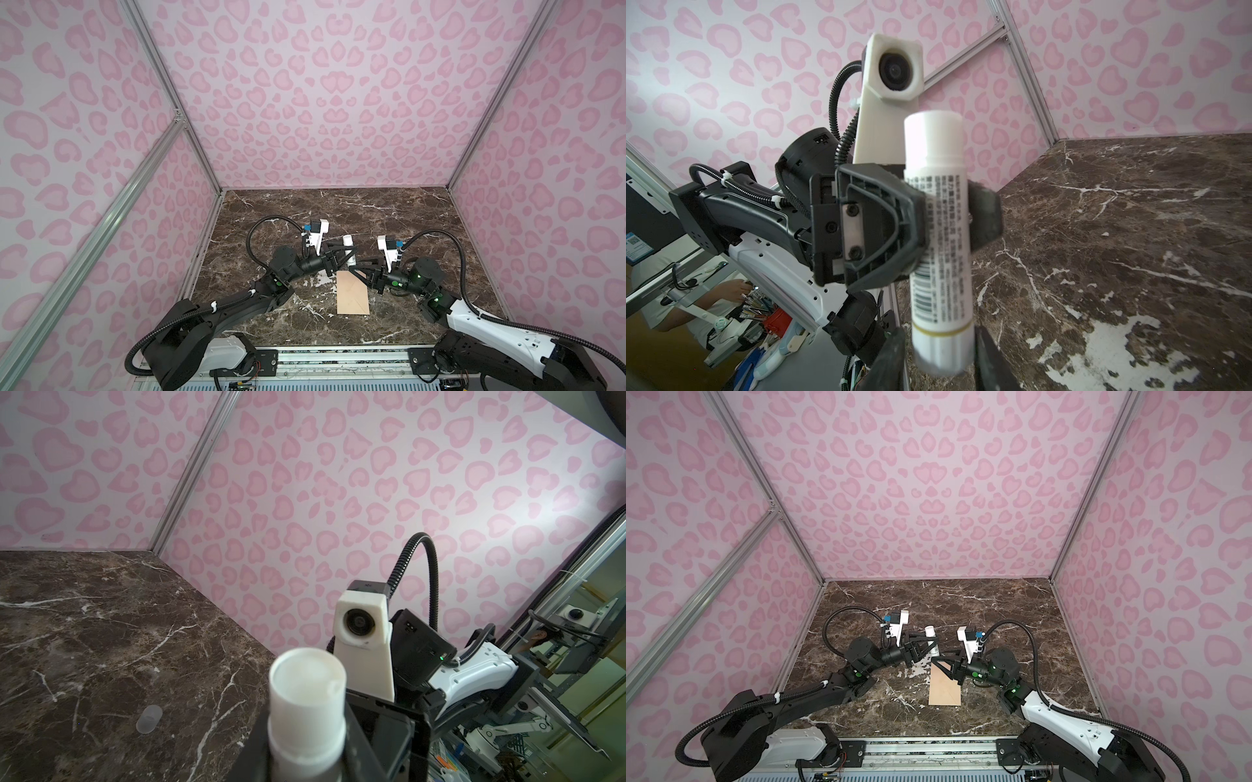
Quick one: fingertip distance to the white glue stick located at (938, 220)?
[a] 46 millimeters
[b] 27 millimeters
[a]

